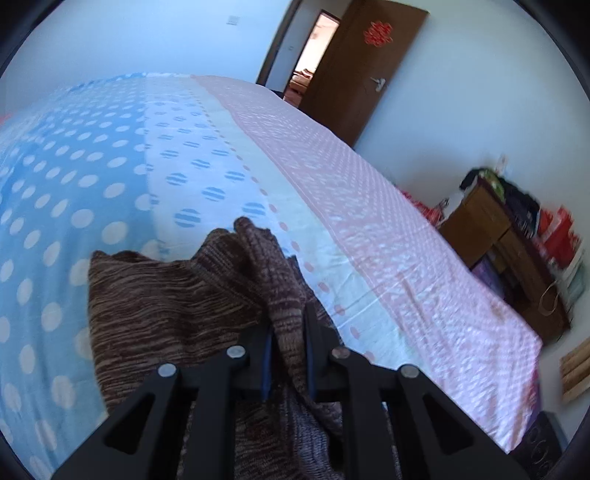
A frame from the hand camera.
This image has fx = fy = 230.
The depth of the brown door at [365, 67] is 62 in.
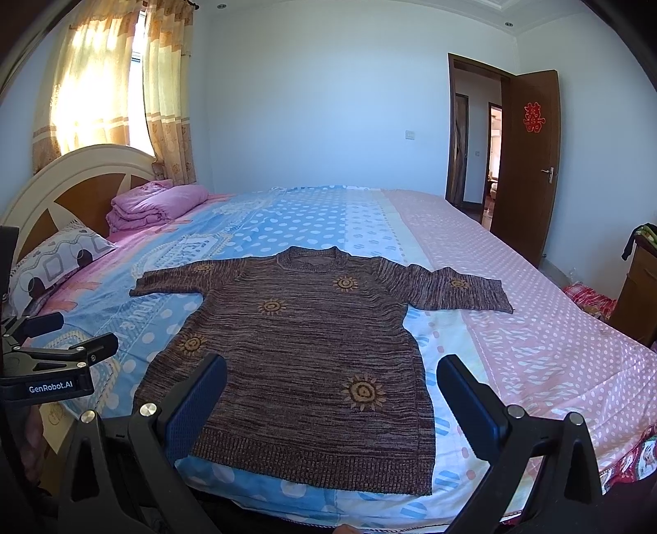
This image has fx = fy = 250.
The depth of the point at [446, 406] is 11 in.
